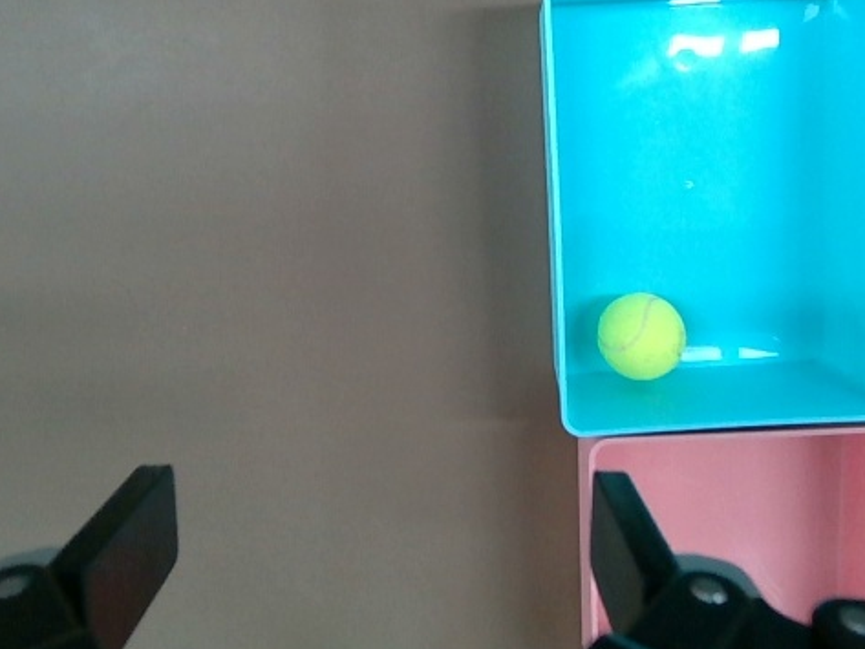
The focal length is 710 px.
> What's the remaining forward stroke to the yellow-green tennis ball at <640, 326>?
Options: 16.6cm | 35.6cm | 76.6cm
35.6cm
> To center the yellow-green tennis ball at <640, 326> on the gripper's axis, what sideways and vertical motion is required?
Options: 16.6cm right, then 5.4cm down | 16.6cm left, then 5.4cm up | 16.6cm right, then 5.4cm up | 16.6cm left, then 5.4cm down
16.6cm right, then 5.4cm down
